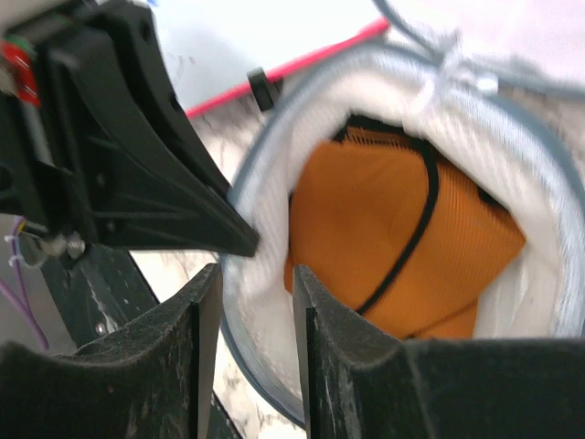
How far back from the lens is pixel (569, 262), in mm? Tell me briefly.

Looks like 154 mm.

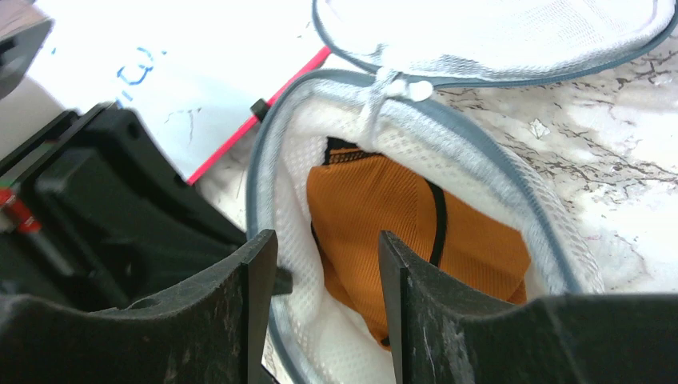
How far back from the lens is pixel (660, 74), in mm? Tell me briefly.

Looks like 167 mm.

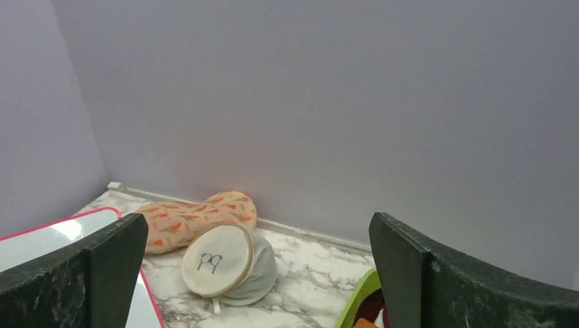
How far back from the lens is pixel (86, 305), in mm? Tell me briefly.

Looks like 96 mm.

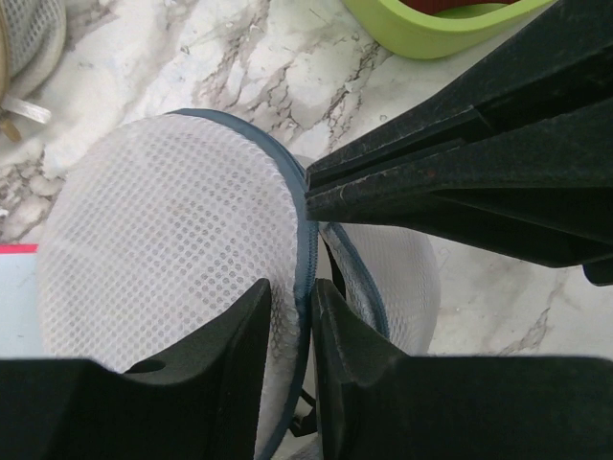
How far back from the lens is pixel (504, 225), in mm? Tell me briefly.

Looks like 112 mm.

